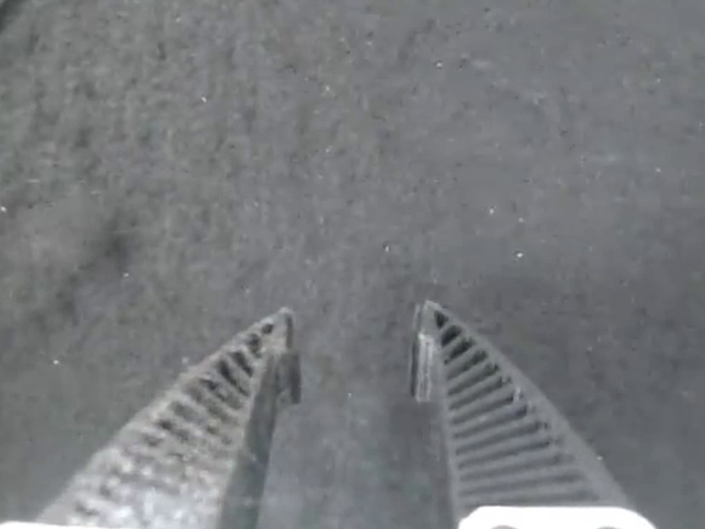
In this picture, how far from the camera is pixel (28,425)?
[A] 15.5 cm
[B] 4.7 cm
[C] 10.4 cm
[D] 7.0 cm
A
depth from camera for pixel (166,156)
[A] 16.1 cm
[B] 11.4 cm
A
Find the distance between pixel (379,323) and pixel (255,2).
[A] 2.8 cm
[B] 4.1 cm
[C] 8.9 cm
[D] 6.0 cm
C
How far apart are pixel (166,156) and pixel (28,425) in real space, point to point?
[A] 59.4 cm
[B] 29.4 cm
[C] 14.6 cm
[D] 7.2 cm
D
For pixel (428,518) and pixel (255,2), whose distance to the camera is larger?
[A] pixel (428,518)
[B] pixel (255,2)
B
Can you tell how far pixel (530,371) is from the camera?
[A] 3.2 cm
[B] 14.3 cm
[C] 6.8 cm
B
